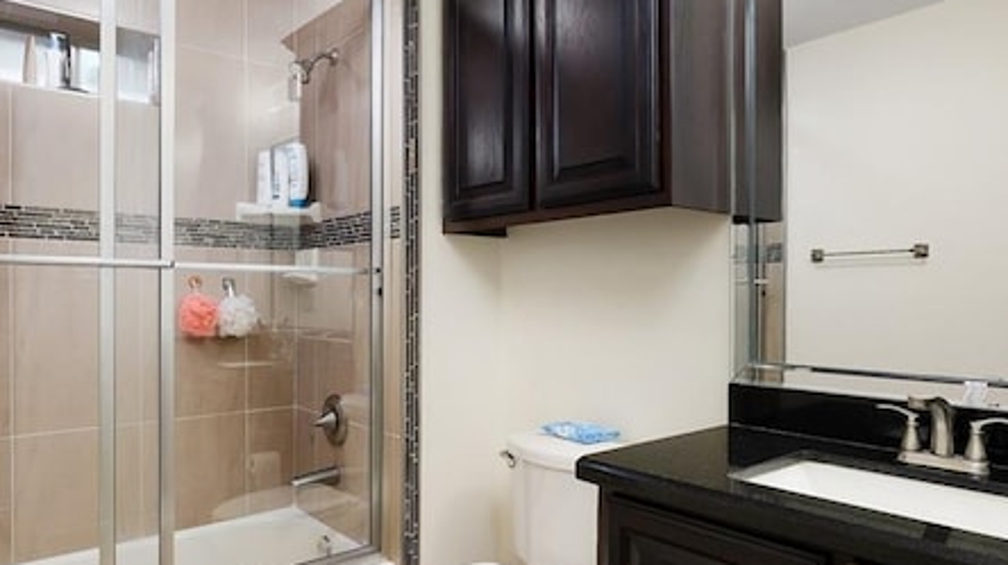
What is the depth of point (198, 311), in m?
2.083
